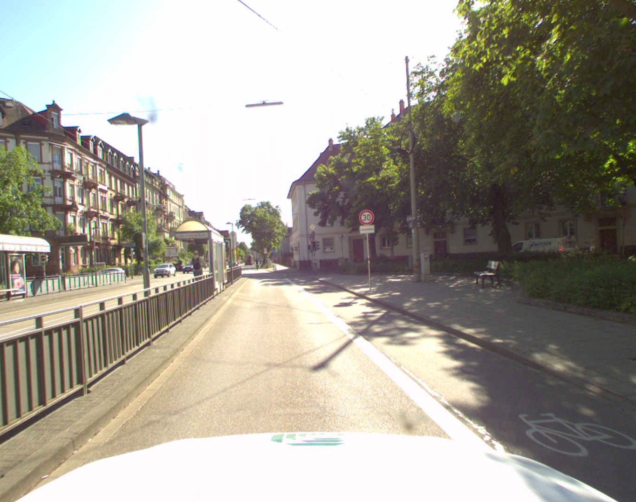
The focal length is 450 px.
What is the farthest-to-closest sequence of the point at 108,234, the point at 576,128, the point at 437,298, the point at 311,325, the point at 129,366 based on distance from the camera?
the point at 108,234 > the point at 437,298 > the point at 311,325 > the point at 576,128 > the point at 129,366

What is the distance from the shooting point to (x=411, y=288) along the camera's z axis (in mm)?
17194

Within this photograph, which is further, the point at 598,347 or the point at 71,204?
the point at 71,204

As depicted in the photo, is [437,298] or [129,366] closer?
[129,366]

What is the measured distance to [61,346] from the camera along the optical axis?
4.34 meters

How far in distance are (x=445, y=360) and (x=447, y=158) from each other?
56.8ft

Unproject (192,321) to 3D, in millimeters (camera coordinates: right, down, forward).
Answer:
(-2956, 1617, 10361)

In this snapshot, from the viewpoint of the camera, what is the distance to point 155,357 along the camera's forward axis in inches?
255

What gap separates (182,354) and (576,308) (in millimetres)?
7573

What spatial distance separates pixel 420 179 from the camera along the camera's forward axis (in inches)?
991

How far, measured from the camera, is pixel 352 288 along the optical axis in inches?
767

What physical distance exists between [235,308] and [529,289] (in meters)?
8.20

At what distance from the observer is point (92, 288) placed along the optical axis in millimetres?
26992

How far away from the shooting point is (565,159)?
17842mm

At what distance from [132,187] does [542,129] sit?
7840 centimetres

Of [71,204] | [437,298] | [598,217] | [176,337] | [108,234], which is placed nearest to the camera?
[176,337]

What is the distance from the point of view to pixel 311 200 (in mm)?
46487

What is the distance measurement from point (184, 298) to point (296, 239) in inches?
1979

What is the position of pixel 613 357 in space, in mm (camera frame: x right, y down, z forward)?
(3800, 1371, 5967)

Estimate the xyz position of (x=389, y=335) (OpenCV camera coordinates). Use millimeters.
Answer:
(1314, 1558, 8487)

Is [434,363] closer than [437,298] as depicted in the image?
Yes

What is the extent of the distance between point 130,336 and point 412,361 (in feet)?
13.4

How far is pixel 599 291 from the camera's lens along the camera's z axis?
8.47 metres
